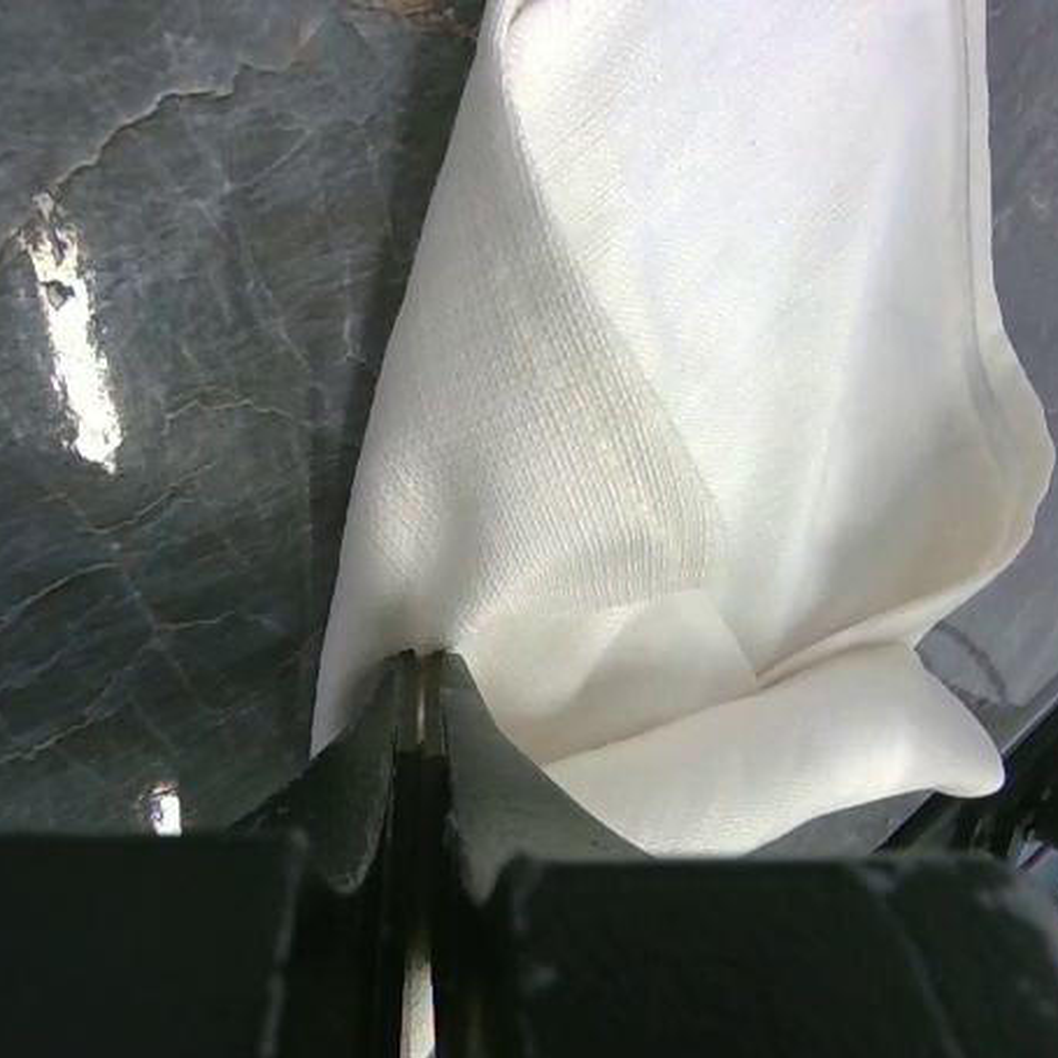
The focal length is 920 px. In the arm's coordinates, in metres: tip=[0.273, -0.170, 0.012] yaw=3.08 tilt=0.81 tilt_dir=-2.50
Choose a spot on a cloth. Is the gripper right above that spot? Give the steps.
Cloth: at (708, 435)
Where the gripper would land: (397, 659)
Gap right in the image ≈ 0.078 m
Gap up in the image ≈ 0.026 m
Image right, in the arm's axes = (cos(yaw), sin(yaw)) = (cos(3.08), sin(3.08)) = (-0.998, 0.062)
Image up, in the arm's axes = (-sin(yaw), cos(yaw)) = (-0.062, -0.998)
Move = gap right × image right + gap up × image up = 0.078 × (-0.998, 0.062) + 0.026 × (-0.062, -0.998) = (-0.079, -0.021) m
Goal = tip + move = (0.273, -0.170) + (-0.079, -0.021) = (0.194, -0.191) m
Length of the move = √((-0.079)² + (-0.021)²) = 0.082 m
Lined up (within 0.02 m)? 0.082 ≥ 0.02, so no
